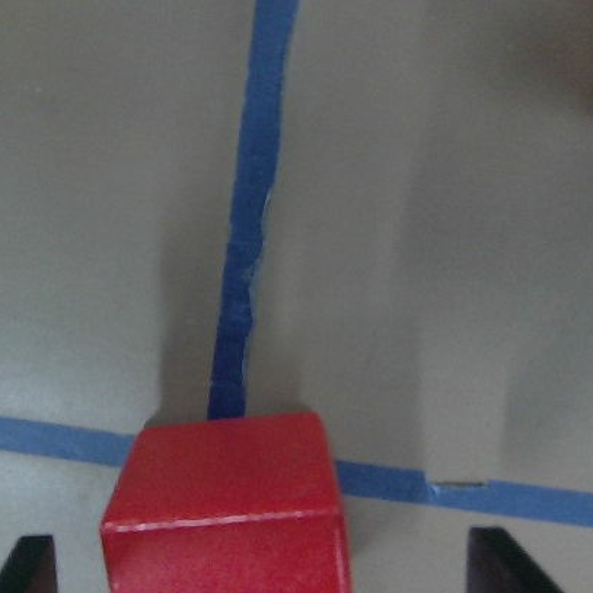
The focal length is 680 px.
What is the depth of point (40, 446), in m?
0.187
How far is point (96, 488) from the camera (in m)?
0.189
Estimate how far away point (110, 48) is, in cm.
16.3
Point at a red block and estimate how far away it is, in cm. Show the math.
Pixel: (225, 531)
Endpoints: (105, 550), (345, 530)
Size in pixels = sqrt((345 - 105)^2 + (550 - 530)^2) = 241 px
Physical size ≈ 4.8 cm
Distance = focal length * physical size / size in pixels = 680 * 4.8 / 241 = 13.5 cm
